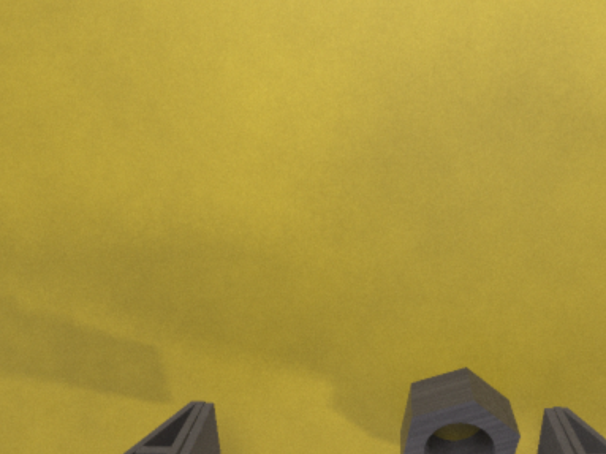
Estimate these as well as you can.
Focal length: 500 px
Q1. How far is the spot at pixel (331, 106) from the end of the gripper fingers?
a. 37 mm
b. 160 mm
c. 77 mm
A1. c

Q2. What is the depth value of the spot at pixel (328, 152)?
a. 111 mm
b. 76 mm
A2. a

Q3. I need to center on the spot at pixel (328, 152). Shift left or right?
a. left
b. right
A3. a

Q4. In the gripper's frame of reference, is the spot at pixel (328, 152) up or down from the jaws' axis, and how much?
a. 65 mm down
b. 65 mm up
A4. b

